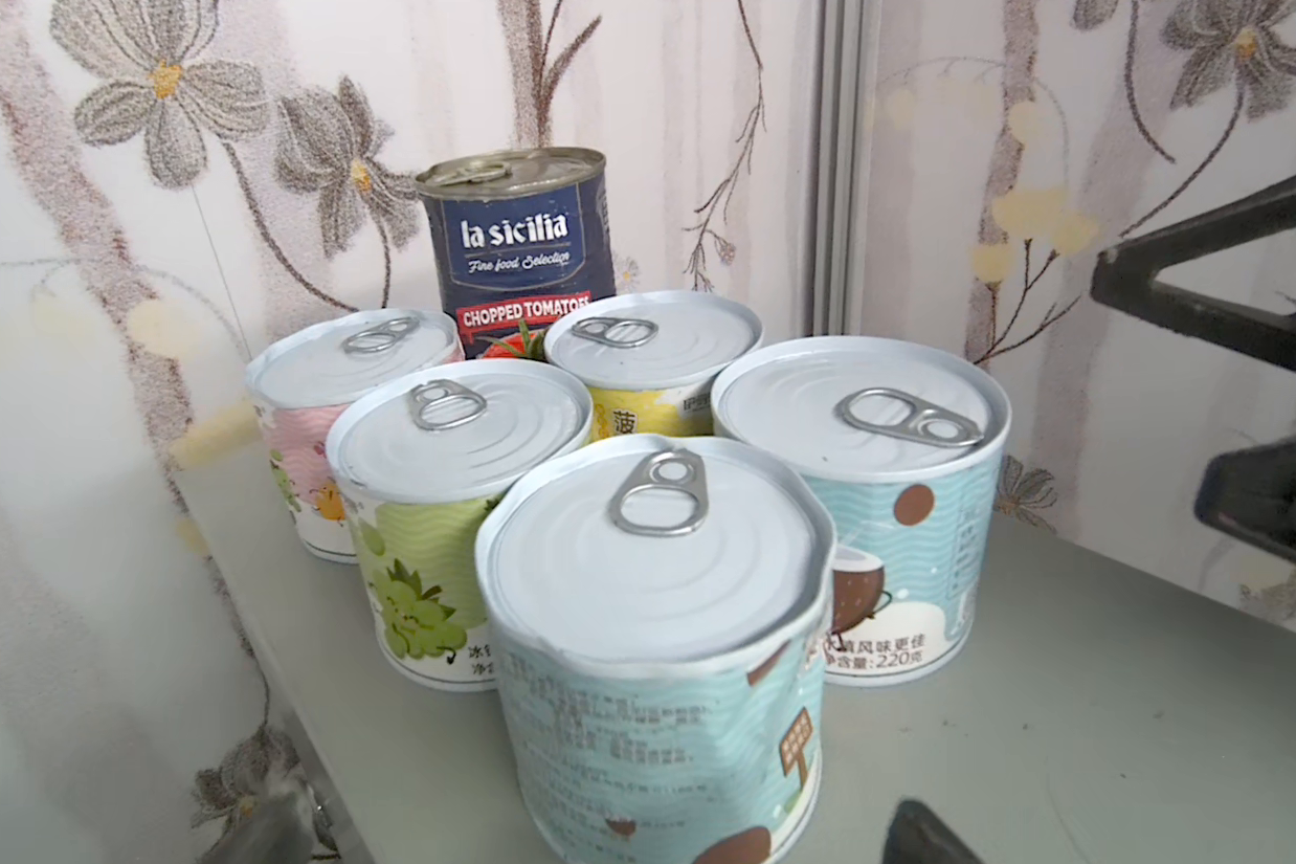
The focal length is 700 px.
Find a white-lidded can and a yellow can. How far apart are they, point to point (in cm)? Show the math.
White-lidded can: at (657, 545), depth: about 14.6 cm
Yellow can: at (644, 348), depth: about 23.5 cm
Difference across the image: about 4.7 cm
Depth difference = 23.5 - 14.6 = 8.9 cm
Total distance = sqrt(difference across the image^2 + depth difference^2) = sqrt(4.7^2 + 8.9^2) = 10.1 cm
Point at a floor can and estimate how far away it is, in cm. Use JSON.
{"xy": [441, 436], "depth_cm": 19.6}
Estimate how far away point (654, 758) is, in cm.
12.5
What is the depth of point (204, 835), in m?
0.482
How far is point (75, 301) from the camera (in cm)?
36.1
